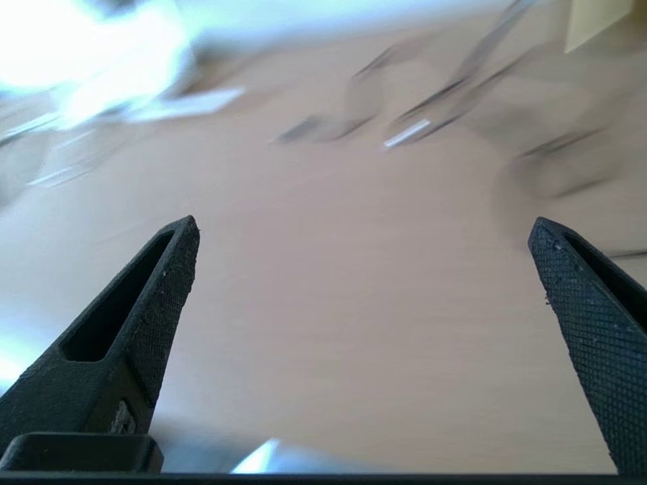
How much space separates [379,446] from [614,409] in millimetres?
300

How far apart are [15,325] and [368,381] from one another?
19.48 inches

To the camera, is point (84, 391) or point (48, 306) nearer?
point (84, 391)

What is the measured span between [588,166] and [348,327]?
26.9 cm

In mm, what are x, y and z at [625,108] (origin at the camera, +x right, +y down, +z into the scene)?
(291, -130, 410)

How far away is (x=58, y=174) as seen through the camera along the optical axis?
2.363 ft

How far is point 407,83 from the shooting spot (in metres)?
0.528

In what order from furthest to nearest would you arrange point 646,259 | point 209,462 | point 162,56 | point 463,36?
1. point 162,56
2. point 463,36
3. point 209,462
4. point 646,259

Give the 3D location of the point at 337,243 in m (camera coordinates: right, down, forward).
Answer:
(0.015, 0.001, 0.458)

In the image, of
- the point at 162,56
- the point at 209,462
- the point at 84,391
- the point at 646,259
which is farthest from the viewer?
the point at 162,56

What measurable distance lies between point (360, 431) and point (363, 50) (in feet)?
1.562

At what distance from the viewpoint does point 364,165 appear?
495 millimetres

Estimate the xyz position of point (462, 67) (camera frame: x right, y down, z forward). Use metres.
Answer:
(0.164, -0.207, 0.508)

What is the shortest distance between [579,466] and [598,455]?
17mm

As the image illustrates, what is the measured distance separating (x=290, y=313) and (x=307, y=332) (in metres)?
0.029

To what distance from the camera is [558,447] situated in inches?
12.09

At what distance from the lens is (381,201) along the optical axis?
46.2 centimetres

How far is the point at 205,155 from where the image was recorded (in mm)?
604

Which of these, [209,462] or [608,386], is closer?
[608,386]

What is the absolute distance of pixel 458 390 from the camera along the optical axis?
0.350 m

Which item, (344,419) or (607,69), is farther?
(607,69)

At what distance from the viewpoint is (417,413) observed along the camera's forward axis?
353mm

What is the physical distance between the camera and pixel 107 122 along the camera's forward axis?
74.0 centimetres
